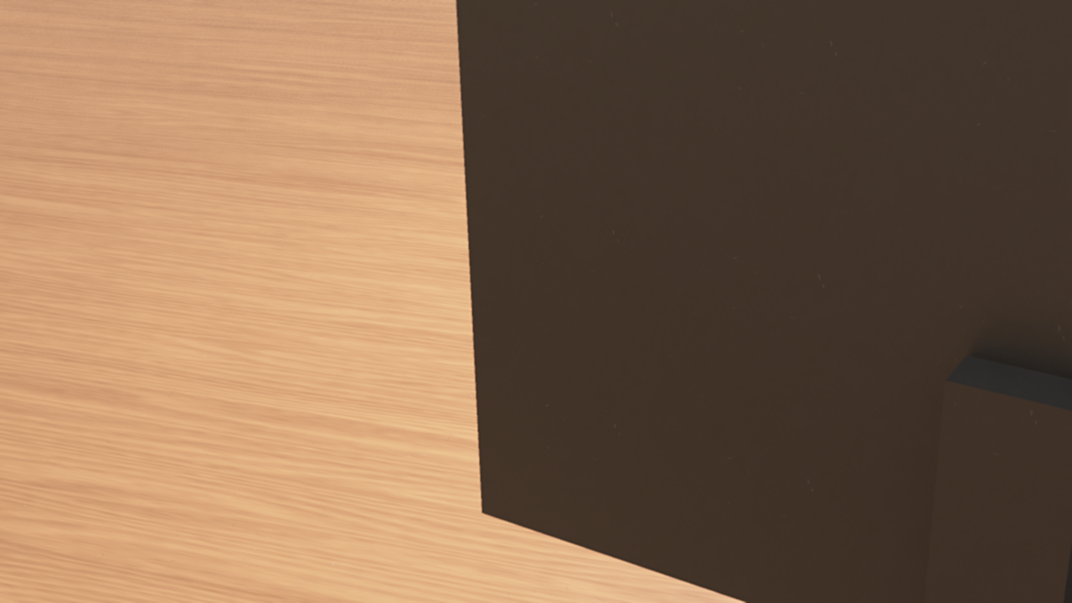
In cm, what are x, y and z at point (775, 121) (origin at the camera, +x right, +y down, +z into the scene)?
(9.7, -7.3, 63.0)

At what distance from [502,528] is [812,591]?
1.142ft

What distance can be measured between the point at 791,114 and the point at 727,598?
41.1 centimetres

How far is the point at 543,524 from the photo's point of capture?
31.05 inches

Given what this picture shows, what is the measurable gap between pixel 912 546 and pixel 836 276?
0.126 m

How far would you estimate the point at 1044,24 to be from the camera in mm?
555

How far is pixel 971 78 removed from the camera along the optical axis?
1.896ft

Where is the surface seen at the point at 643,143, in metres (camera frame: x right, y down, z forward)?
(0.047, -0.068, 0.669)

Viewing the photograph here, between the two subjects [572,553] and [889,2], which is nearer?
[889,2]

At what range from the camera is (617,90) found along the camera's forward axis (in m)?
0.667

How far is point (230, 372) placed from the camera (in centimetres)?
124.0

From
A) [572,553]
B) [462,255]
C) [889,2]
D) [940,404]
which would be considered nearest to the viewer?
[889,2]

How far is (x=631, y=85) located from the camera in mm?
662

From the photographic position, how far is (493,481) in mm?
797

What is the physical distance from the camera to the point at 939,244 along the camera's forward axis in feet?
2.000

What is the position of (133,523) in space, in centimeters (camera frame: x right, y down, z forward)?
(-27.1, 15.0, 104.1)

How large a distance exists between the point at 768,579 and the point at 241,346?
67.0cm

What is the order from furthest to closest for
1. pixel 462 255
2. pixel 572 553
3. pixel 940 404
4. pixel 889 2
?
1. pixel 462 255
2. pixel 572 553
3. pixel 940 404
4. pixel 889 2

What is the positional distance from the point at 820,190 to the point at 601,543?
0.764ft

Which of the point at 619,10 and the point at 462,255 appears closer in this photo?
the point at 619,10

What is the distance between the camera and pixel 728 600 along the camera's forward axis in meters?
0.943

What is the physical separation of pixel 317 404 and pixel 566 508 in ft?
1.477
